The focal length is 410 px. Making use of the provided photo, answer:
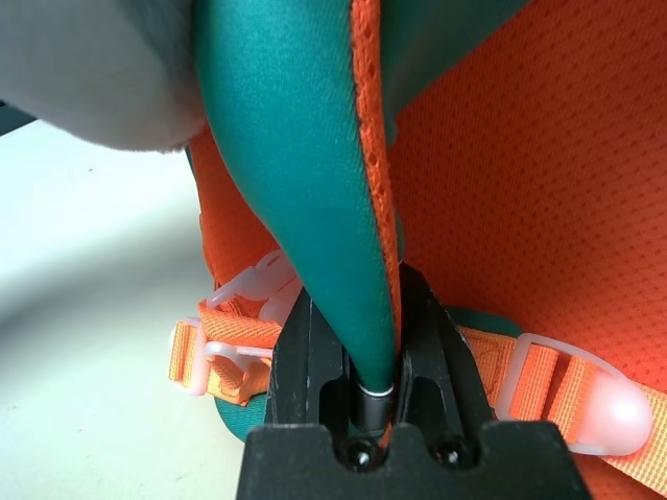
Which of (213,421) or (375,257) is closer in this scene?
(375,257)

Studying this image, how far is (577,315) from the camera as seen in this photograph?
14.3cm

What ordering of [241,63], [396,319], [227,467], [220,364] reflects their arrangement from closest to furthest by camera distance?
[241,63], [396,319], [220,364], [227,467]

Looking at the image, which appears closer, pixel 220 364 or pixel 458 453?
pixel 458 453

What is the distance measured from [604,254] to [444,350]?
0.268ft

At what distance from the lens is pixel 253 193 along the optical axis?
71 millimetres

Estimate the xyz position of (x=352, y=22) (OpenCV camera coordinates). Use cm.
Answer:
(0.3, -3.1, 5.5)

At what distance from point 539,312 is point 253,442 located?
121 millimetres

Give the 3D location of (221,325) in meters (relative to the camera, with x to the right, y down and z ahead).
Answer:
(-0.036, 0.024, 0.133)

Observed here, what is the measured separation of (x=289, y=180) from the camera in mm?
66

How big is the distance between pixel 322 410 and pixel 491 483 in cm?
3.1

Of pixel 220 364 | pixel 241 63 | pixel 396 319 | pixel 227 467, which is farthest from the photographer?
pixel 227 467

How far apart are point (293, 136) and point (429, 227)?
0.098 metres

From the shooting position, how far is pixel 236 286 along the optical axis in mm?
141

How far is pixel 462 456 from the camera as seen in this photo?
65 millimetres

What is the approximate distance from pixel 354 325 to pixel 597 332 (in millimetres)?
106

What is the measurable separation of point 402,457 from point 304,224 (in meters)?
0.040

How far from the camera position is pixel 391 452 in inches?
2.46

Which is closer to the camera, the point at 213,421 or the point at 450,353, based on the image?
the point at 450,353

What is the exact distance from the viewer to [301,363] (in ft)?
0.274

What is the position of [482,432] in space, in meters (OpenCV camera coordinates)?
(0.024, 0.029, 0.065)

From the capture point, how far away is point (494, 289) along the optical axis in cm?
15.2

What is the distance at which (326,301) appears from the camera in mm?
81
